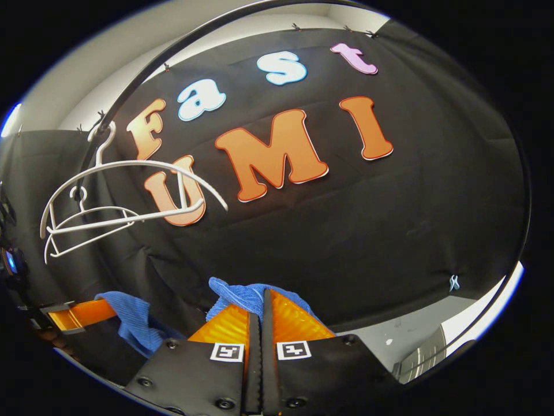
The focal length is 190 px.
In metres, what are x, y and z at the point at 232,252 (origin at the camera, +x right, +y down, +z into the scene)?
(-0.197, 0.225, 0.790)

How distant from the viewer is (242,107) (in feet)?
2.195

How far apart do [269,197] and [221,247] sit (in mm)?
337

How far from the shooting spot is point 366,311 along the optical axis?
0.831 metres

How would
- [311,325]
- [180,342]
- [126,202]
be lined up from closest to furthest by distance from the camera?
[180,342] < [311,325] < [126,202]

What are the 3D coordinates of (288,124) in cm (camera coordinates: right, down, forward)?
(5.2, -37.2, 66.4)

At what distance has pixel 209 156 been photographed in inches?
27.92

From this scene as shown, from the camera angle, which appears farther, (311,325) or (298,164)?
(298,164)

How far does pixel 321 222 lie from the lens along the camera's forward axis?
720 mm

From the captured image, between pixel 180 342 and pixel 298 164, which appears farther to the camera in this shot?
pixel 298 164

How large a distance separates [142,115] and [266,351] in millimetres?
1156

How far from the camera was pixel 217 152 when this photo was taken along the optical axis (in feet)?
2.310

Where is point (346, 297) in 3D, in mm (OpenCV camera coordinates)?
(374, 514, 809)

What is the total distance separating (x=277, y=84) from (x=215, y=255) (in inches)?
36.80

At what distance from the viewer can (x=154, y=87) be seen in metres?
0.664

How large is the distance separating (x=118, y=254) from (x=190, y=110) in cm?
88.2

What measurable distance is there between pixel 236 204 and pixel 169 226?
391mm

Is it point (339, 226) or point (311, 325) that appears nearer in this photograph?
point (311, 325)

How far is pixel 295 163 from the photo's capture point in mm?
682

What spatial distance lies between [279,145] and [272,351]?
2.320 feet

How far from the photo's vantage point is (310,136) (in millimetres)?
667

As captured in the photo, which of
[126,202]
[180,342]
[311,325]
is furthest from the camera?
[126,202]

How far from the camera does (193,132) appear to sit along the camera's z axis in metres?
0.699
